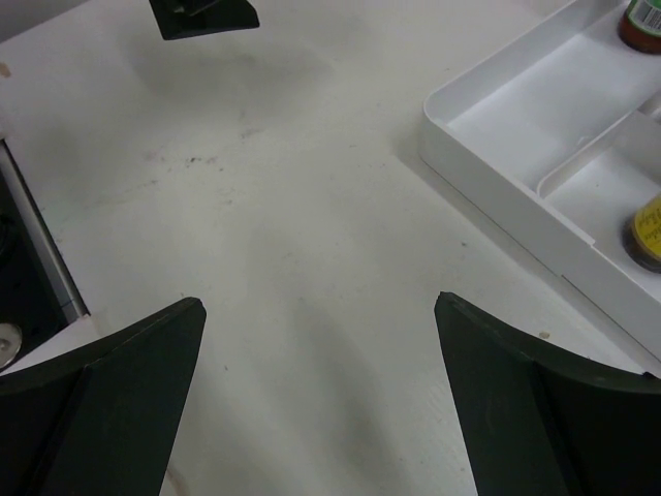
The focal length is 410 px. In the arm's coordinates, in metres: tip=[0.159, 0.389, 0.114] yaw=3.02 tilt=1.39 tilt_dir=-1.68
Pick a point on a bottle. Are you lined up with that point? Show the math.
Bottle: at (638, 28)
Where the gripper would land if lowered vertically: (339, 368)
Error right in the picture ≈ 0.238 m
Error up in the picture ≈ 0.245 m
Picture right, in the arm's axes = (cos(yaw), sin(yaw)) = (cos(3.02), sin(3.02)) = (-0.993, 0.121)
Picture up, in the arm's axes = (-sin(yaw), cos(yaw)) = (-0.121, -0.993)
Move = error right * picture right + error up * picture up = 0.238 * (-0.993, 0.121) + 0.245 * (-0.121, -0.993) = (-0.266, -0.214) m
Goal = tip + move = (0.159, 0.389) + (-0.266, -0.214) = (-0.107, 0.175) m
Length of the move = sqrt((-0.266)^2 + (-0.214)^2) = 0.341 m
Lined up (within 0.02 m)? 0.341 >= 0.02, so no
